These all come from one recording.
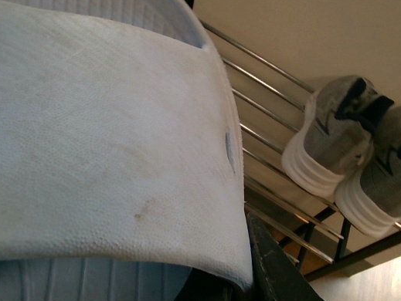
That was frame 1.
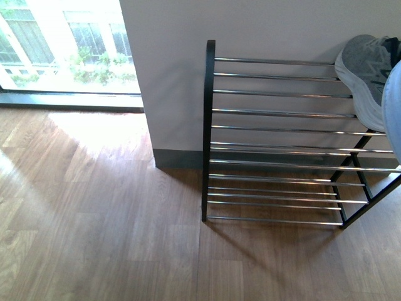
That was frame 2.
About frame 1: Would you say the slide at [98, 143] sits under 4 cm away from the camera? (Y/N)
N
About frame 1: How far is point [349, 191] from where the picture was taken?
37.3 cm
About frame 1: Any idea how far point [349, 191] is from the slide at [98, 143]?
37.7 cm
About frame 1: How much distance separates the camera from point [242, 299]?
7.0 cm
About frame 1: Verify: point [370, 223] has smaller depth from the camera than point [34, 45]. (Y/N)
N
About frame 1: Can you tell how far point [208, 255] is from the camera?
6.5 cm
